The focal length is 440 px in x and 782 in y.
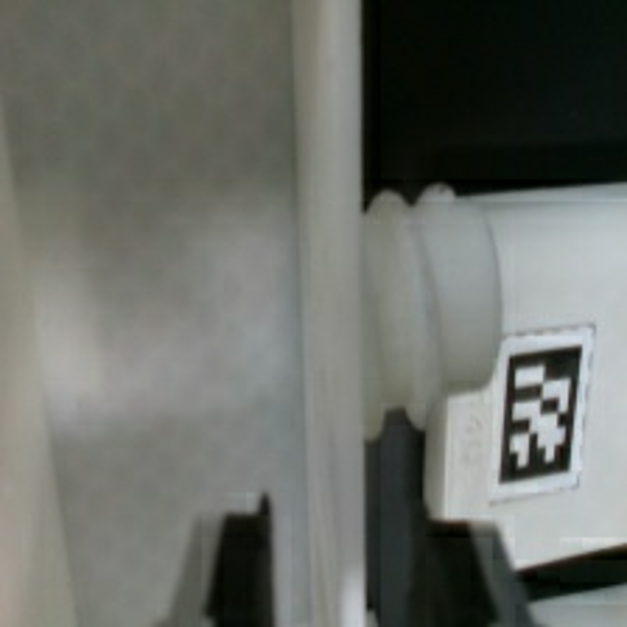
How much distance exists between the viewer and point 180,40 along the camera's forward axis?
9.2cm

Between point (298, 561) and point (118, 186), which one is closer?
point (118, 186)

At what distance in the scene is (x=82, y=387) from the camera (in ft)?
0.33

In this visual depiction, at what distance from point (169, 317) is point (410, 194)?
59 millimetres

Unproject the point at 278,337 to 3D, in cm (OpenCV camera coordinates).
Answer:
(-1.0, 0.4, 10.7)

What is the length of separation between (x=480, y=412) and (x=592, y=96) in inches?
2.08

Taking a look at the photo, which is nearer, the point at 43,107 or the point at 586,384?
the point at 43,107

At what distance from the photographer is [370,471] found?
118mm

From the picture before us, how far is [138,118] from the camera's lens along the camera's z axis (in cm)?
9.3

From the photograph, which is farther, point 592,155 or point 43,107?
point 592,155

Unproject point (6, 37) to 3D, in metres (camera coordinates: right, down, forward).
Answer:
(-0.061, -0.030, 0.086)

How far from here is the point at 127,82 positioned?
0.299 feet

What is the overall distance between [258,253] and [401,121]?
37 mm

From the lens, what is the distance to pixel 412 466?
0.394 ft

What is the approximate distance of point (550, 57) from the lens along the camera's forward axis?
0.11 m

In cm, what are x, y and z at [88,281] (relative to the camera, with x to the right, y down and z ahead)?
(-5.0, -0.3, 9.7)

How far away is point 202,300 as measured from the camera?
0.334 ft

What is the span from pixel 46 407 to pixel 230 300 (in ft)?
0.14

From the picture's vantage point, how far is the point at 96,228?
0.10m

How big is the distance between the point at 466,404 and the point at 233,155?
0.207 ft

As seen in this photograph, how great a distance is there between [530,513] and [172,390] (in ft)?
0.30
